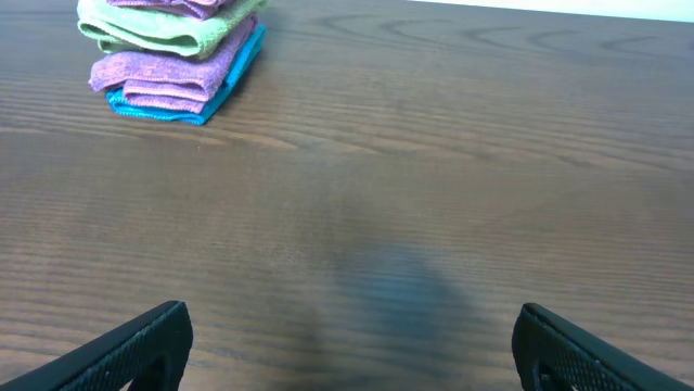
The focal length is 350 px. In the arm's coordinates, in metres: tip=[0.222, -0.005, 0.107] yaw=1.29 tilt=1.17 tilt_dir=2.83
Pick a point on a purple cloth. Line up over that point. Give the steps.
Purple cloth: pixel (171, 82)
Where the gripper would land: below the image
Gap right in the image ≈ -0.148 m
Gap up in the image ≈ 0.233 m
Image right, in the arm's axes = (cos(yaw), sin(yaw)) = (cos(1.29), sin(1.29)) = (0.277, 0.961)
Image up, in the arm's axes = (-sin(yaw), cos(yaw)) = (-0.961, 0.277)
Move = gap right · image right + gap up · image up = -0.148 · (0.277, 0.961) + 0.233 · (-0.961, 0.277) = (-0.265, -0.078) m
Goal = tip + move = (0.222, -0.005) + (-0.265, -0.078) = (-0.043, -0.083) m
Length of the move = √((-0.265)² + (-0.078)²) = 0.276 m
Already lined up (within 0.02 m)? 0.276 ≥ 0.02, so no
